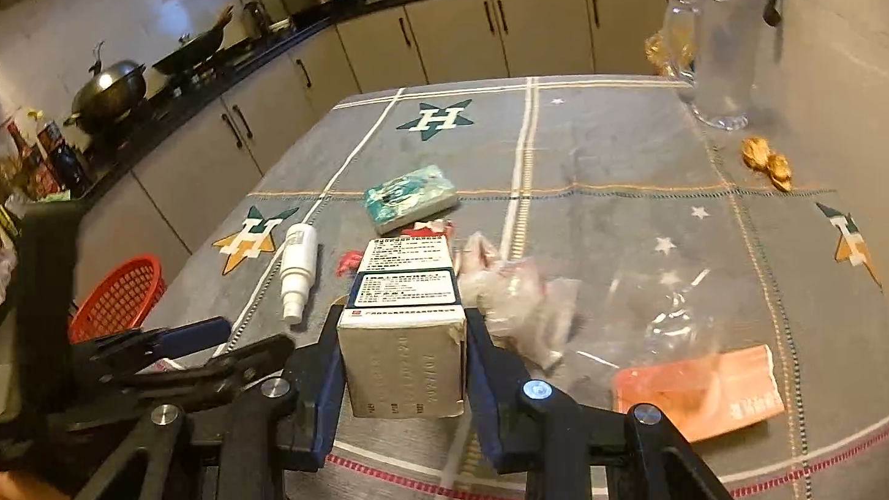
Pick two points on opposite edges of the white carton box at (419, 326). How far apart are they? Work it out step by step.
Real span ≈ 3.4 cm
Edge pixels: (338, 328), (464, 326)
Span in the image = √((464 - 338)² + (328 - 326)²) = 126 px
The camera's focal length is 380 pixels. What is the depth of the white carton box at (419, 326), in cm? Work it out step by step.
Distance from the camera = focal length · real span / span in the image = 380 · 3.4 / 126 = 10.3 cm
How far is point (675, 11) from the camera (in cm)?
29.5
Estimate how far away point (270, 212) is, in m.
0.416
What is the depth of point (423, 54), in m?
1.507
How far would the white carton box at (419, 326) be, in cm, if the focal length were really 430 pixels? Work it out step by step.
Distance from the camera = focal length · real span / span in the image = 430 · 3.4 / 126 = 11.6 cm
